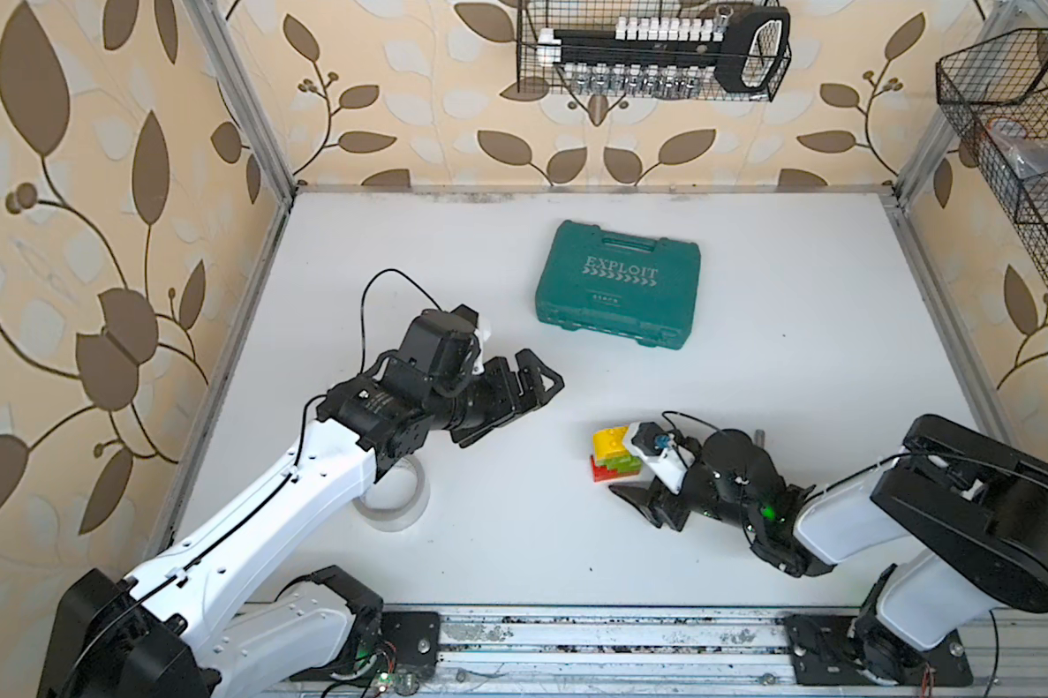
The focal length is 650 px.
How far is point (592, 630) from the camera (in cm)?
77.0
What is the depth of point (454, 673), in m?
0.738
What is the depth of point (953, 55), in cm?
84.9
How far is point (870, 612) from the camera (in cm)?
65.6
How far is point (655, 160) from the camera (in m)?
1.224
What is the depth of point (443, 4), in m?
0.979
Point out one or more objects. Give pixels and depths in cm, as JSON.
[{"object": "aluminium base rail", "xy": [487, 653], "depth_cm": 76.4}, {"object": "black socket set rail", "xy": [744, 48], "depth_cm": 85.2}, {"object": "green tool case", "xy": [645, 289], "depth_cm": 103.2}]
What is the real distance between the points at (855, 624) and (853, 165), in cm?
80.4
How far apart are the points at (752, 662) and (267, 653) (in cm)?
53.3
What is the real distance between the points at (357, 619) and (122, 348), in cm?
46.2
